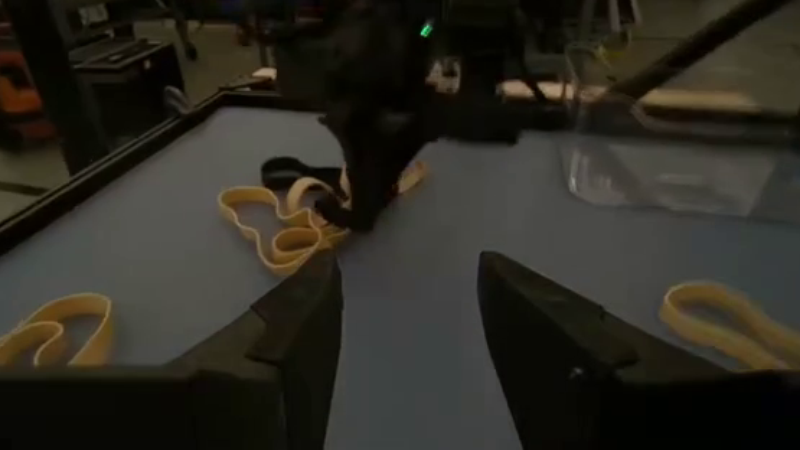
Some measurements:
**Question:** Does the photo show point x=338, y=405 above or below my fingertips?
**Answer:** below

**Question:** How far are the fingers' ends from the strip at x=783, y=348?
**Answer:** approx 30.2 cm

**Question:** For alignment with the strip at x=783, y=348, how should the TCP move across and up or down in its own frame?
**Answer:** 23.8 cm to the right and 12.7 cm down

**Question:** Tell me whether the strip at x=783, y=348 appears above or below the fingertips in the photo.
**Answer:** below

